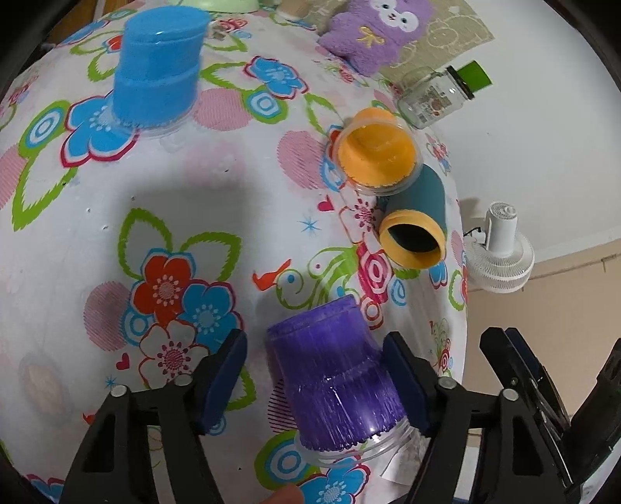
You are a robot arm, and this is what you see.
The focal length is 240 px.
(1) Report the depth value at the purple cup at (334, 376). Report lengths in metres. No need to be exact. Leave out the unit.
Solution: 0.11
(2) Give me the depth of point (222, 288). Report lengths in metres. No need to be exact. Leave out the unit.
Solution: 0.13
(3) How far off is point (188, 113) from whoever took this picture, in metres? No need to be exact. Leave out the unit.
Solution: 0.13
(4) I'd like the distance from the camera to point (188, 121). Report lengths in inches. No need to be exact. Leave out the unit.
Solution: 5
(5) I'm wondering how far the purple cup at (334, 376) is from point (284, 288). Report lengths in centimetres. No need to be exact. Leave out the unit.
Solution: 7
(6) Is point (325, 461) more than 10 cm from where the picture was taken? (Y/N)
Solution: Y
